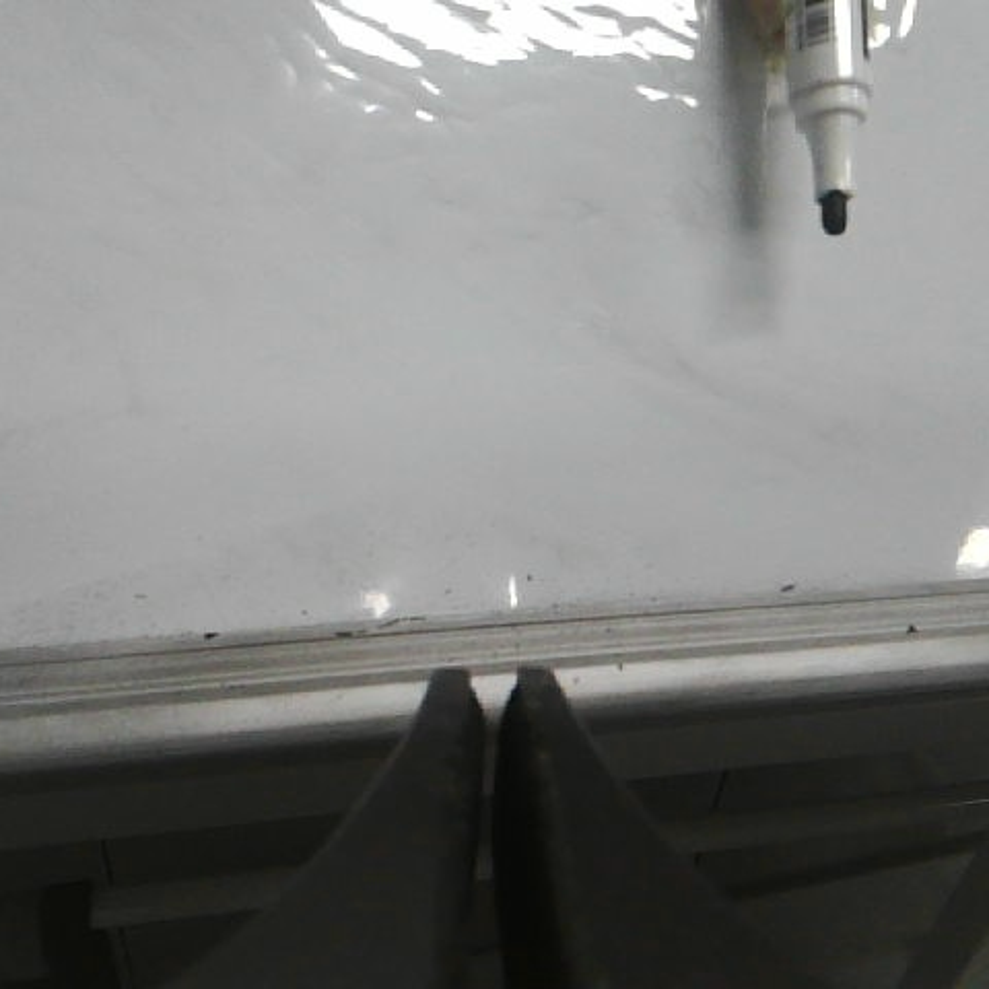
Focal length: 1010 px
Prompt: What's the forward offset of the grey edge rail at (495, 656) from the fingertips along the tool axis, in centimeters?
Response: 6.3 centimeters

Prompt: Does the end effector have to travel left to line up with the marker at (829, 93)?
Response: no

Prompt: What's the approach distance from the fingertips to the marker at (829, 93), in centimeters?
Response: 11.0 centimeters

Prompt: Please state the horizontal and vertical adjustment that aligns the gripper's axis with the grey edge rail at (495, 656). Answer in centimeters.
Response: 0.1 centimeters right; 2.8 centimeters down

